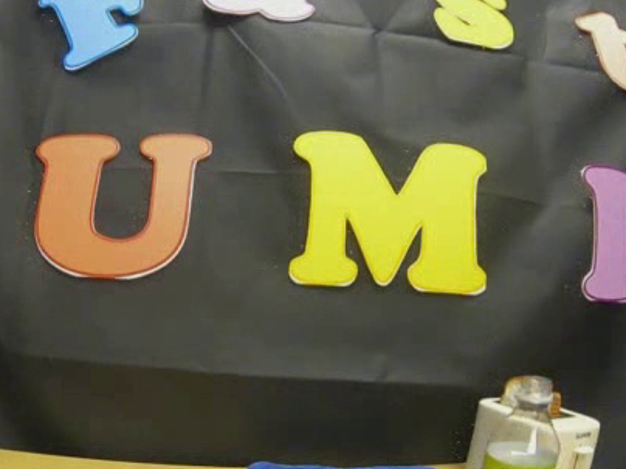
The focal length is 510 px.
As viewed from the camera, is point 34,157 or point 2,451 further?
point 34,157

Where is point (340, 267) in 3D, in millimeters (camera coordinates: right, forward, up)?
(43, 781, -57)

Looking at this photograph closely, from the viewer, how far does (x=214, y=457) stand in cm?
68.2

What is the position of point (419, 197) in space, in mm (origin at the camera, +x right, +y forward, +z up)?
(180, 828, 76)

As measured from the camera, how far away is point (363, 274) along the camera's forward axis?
783 millimetres

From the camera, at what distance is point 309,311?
29.69 inches

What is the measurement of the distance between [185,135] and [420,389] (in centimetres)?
61.8

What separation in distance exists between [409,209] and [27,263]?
63.9 cm

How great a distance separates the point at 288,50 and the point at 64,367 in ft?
2.474

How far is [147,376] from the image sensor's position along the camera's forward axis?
689 mm

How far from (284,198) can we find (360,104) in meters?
0.252

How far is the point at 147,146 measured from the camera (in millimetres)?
815

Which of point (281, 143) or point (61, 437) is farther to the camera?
point (281, 143)

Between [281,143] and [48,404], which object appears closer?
[48,404]

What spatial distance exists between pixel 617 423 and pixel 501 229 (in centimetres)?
48.4

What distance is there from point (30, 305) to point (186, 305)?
26.1 centimetres

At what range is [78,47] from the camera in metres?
0.870

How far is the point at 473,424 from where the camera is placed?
747mm

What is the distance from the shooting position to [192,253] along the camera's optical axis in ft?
2.494

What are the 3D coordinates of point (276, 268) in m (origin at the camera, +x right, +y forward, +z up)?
(-0.057, 0.769, -0.060)

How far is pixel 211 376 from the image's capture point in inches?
27.63
